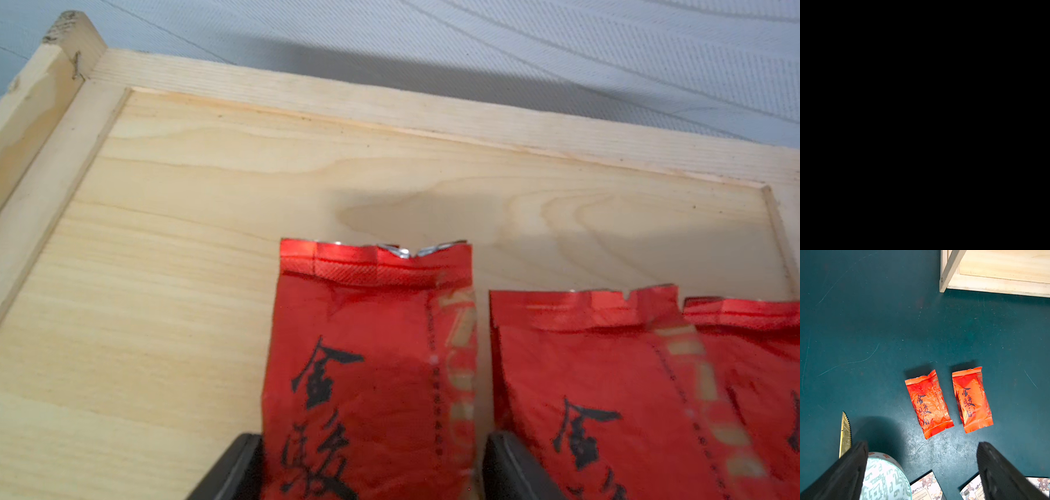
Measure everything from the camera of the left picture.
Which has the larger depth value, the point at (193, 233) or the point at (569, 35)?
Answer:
the point at (569, 35)
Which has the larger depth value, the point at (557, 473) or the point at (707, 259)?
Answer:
the point at (707, 259)
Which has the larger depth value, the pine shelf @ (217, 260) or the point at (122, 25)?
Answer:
the point at (122, 25)
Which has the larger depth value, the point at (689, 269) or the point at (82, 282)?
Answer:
the point at (689, 269)
